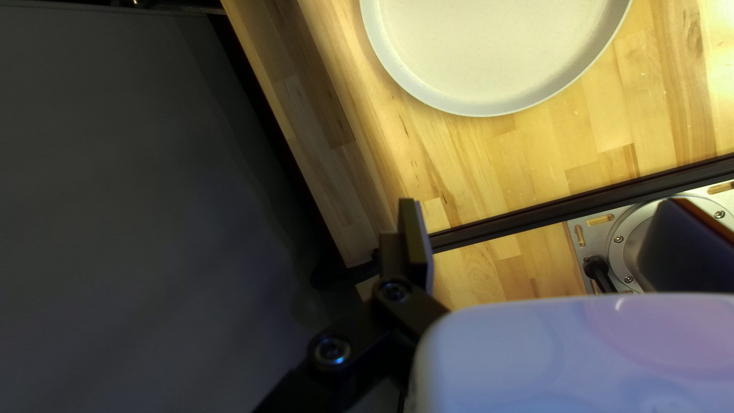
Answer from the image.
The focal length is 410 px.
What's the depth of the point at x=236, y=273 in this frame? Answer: Approx. 481 mm.
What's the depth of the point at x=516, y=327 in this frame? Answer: Approx. 74 mm.
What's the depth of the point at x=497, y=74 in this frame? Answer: Approx. 426 mm.
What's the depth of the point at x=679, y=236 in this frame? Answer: Approx. 132 mm.
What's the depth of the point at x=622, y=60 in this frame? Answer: Approx. 400 mm.
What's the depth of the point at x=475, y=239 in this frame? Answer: Approx. 499 mm.
